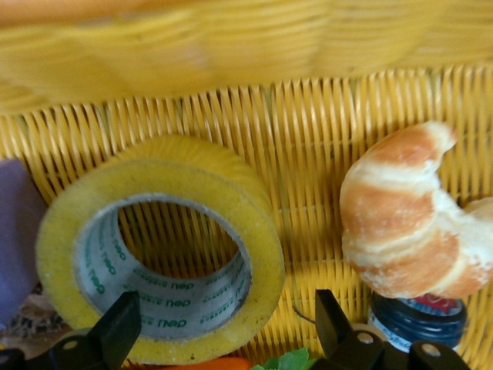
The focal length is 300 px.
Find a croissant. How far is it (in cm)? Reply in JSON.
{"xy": [408, 223], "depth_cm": 13.5}
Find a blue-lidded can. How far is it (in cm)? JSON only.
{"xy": [420, 316], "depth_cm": 16.0}
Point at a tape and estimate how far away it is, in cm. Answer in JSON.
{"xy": [157, 247], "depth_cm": 18.7}
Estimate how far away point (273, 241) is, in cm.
13.1
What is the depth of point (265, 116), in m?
0.157
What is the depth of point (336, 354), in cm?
9.1
